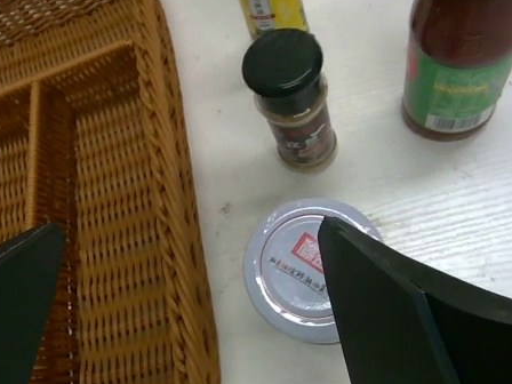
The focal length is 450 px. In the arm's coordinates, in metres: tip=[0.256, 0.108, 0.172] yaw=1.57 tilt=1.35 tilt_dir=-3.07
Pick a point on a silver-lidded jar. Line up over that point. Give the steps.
Silver-lidded jar: at (309, 265)
Where the gripper would land: (243, 273)
Offset right in the image ≈ 0.029 m
Offset up in the image ≈ -0.001 m
Image right, in the arm's axes = (cos(yaw), sin(yaw)) = (cos(1.57), sin(1.57)) = (0.001, 1.000)
Image up, in the arm's axes = (-sin(yaw), cos(yaw)) = (-1.000, 0.001)
Move = offset right × image right + offset up × image up = 0.029 × (0.001, 1.000) + (-0.001) × (-1.000, 0.001) = (0.001, 0.029) m
New position = tip + move = (0.256, 0.108) + (0.001, 0.029) = (0.257, 0.137) m
Length of the move = √(0.001² + 0.029²) = 0.029 m
Lined up to begin with (within 0.02 m)? 0.029 ≥ 0.02, so no
